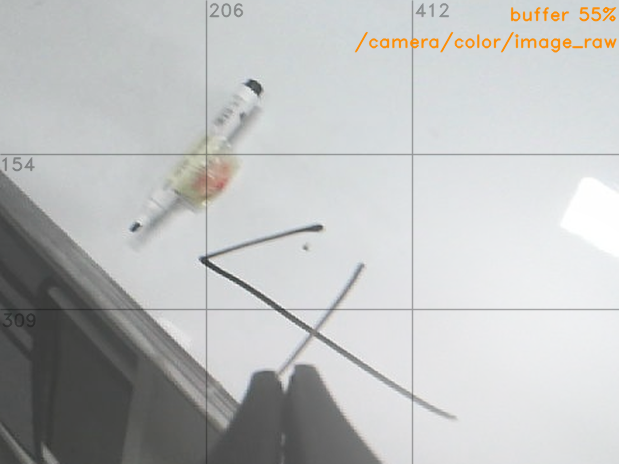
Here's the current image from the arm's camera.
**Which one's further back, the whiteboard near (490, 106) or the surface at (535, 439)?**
whiteboard near (490, 106)

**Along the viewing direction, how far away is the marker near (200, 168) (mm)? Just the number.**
404

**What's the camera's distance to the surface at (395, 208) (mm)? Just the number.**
383

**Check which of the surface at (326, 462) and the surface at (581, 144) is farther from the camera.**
surface at (581, 144)

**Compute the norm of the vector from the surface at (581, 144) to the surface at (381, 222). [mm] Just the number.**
121

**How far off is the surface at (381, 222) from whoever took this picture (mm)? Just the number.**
382

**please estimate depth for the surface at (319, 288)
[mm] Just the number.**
378

